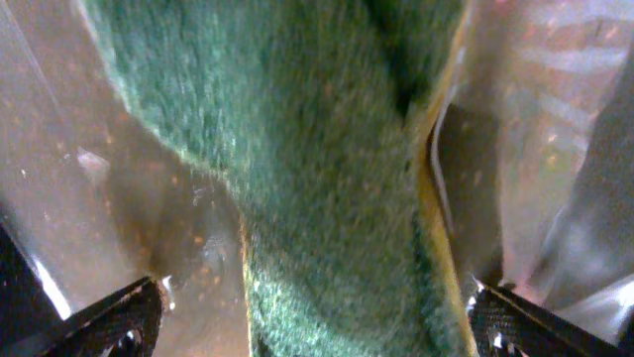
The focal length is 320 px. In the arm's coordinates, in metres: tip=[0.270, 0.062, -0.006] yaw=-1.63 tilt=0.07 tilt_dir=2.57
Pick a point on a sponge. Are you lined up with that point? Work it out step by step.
Sponge: pixel (271, 84)
Going straight down, the gripper lands at: (313, 295)
Gap right in the image ≈ -0.009 m
Gap up in the image ≈ 0.061 m
Image right, in the arm's axes = (cos(yaw), sin(yaw)) = (cos(-1.63), sin(-1.63)) = (-0.059, -0.998)
Image up, in the arm's axes = (-sin(yaw), cos(yaw)) = (0.998, -0.059)
Move = gap right × image right + gap up × image up = -0.009 × (-0.059, -0.998) + 0.061 × (0.998, -0.059) = (0.061, 0.005) m
Target = tip + move = (0.270, 0.062) + (0.061, 0.005) = (0.331, 0.067) m
Distance to move = √(0.061² + 0.005²) = 0.061 m
Lined up (within 0.02 m)? 0.061 ≥ 0.02, so no
